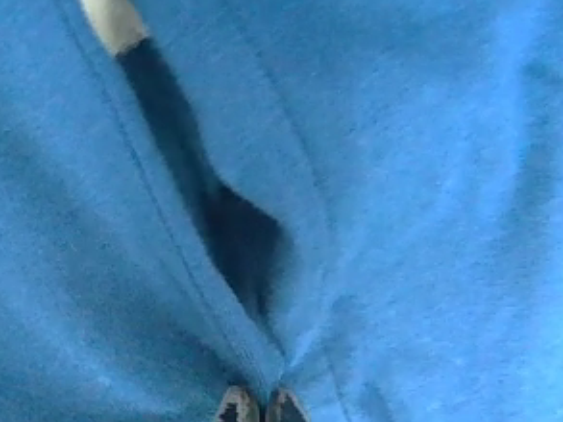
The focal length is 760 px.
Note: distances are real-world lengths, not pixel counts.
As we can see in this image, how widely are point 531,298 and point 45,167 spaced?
0.309ft

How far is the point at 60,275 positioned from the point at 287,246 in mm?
39

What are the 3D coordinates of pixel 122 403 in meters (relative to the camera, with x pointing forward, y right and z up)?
(0.133, -0.029, -0.035)

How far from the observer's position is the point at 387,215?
13.5cm

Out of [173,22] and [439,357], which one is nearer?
[173,22]

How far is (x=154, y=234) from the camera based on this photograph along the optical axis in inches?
4.97

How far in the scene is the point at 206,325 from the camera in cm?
13.3

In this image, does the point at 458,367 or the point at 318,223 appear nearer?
the point at 318,223

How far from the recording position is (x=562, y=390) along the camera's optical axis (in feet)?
0.513

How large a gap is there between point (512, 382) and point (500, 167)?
0.047 meters

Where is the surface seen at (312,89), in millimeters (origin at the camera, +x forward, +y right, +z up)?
(126, 5, 19)

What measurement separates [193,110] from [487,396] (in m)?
0.085

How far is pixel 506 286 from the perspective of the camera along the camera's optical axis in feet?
0.482

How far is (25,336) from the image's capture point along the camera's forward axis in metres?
0.129

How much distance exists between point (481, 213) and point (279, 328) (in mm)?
43

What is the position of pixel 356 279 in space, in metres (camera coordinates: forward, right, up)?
(0.141, 0.014, -0.013)

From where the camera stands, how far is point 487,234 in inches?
5.64

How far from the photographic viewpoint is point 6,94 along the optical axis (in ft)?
0.383

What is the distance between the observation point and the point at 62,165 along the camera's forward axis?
0.397ft

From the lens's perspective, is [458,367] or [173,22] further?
[458,367]
